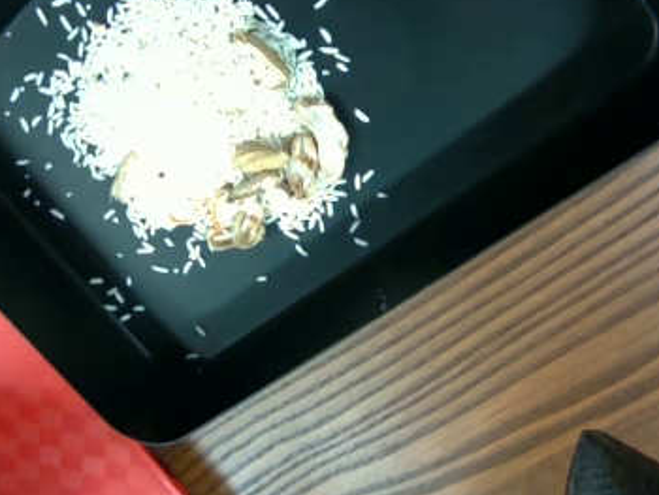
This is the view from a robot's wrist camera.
> From the point of view of a person staring straight into this camera, is the black tray at x=537, y=17 toward their left or right?
Left.
> Would tapping the black tray at x=537, y=17 from the right move it closer to the middle of the image?
Yes.
